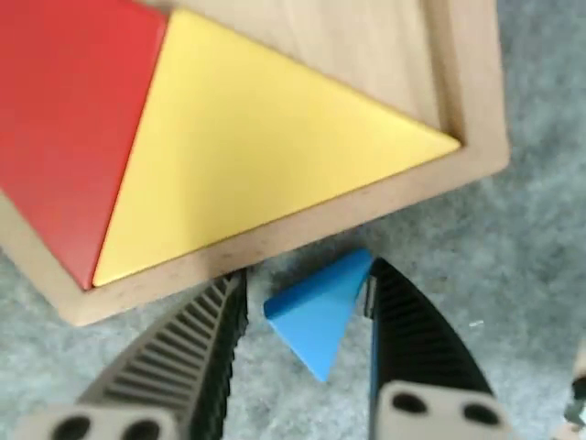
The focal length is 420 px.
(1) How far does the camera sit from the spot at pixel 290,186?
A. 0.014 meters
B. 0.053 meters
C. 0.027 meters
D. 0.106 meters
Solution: D
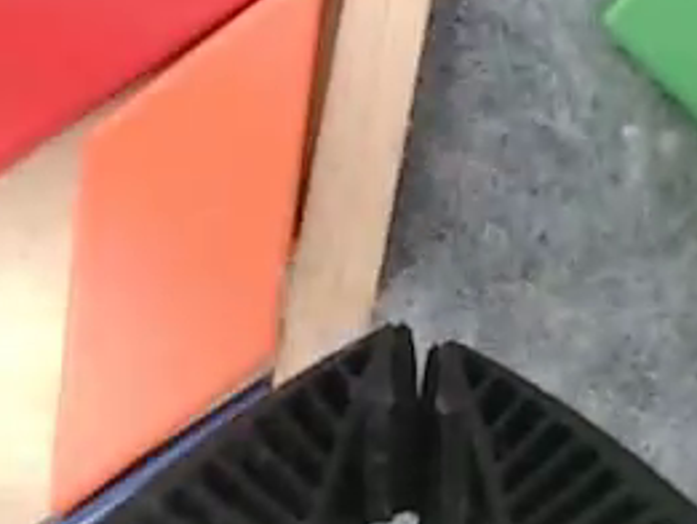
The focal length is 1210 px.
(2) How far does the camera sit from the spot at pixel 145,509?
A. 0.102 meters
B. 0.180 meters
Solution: A
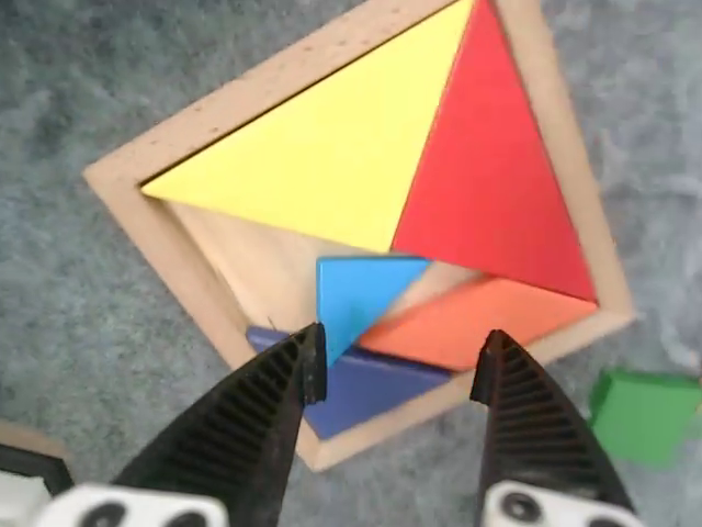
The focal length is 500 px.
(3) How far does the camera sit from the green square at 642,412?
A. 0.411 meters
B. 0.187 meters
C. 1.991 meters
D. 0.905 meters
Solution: B
